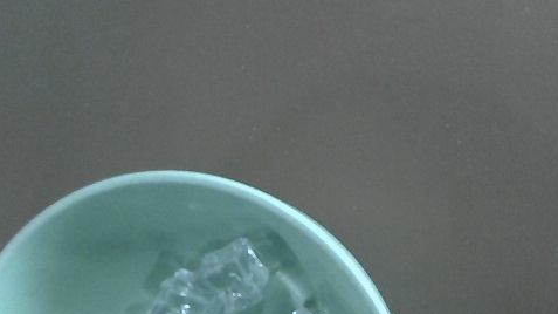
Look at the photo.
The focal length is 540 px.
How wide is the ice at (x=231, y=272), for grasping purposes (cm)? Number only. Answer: 2.1
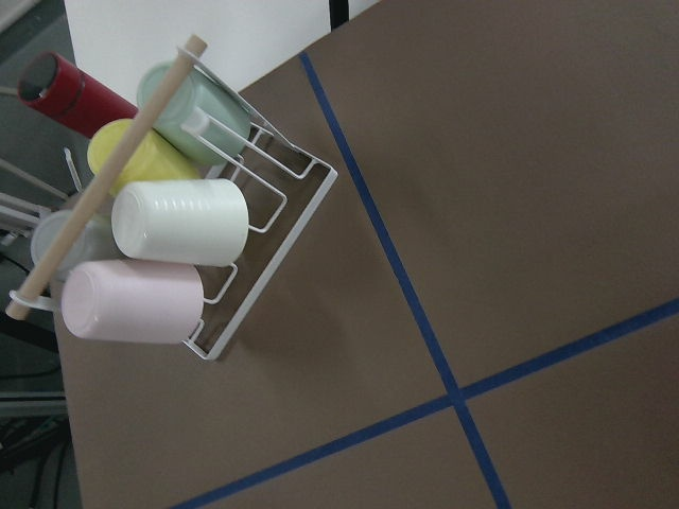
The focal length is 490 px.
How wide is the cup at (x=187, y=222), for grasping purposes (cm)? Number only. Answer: 6.2
